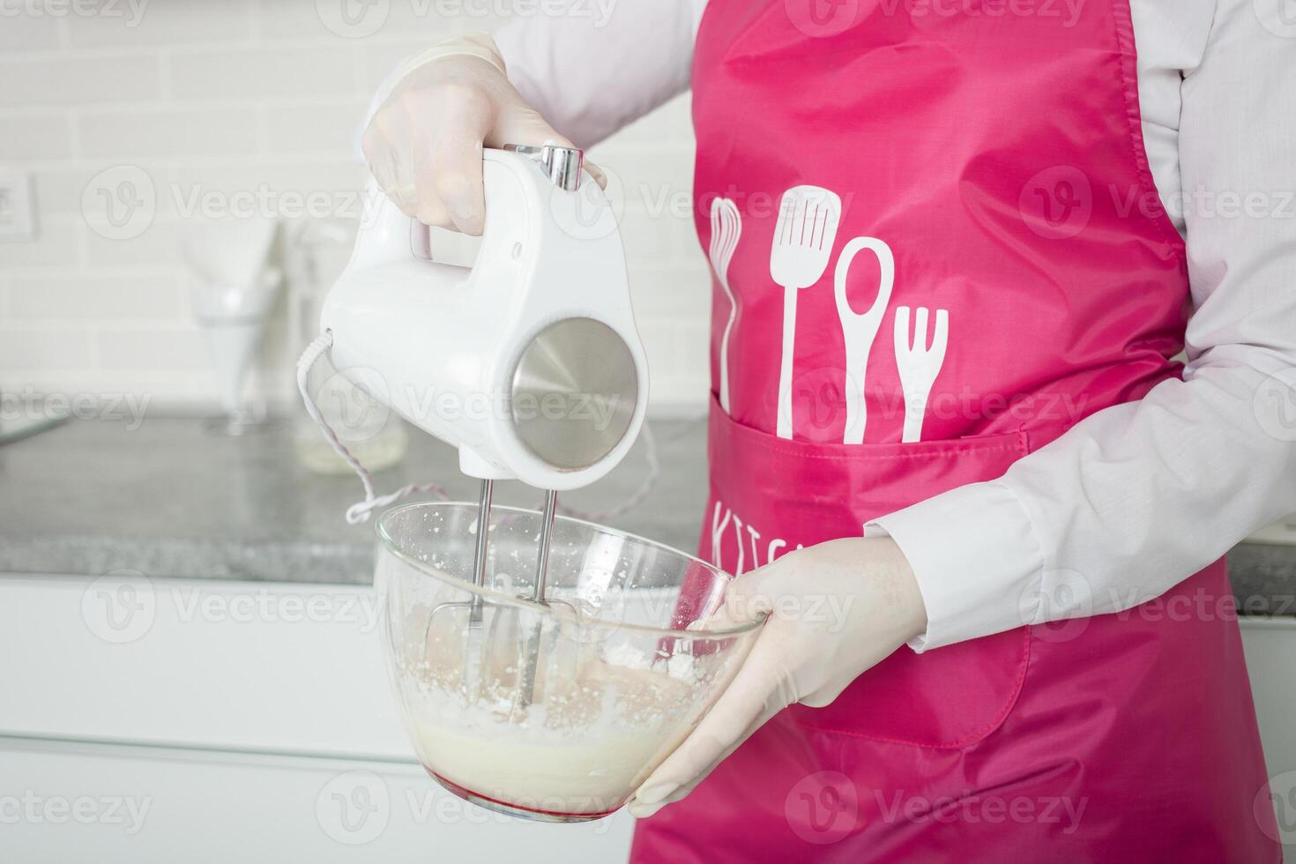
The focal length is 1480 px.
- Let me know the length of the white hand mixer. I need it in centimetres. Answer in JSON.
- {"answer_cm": 25.8}
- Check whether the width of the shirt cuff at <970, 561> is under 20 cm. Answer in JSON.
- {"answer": true}
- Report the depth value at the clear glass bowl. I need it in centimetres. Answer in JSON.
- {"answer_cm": 66.3}
